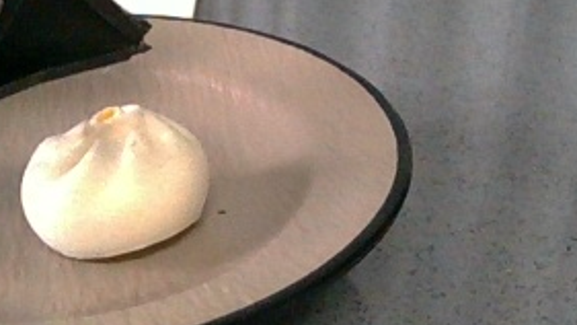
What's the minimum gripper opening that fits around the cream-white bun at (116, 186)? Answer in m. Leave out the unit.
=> 0.056
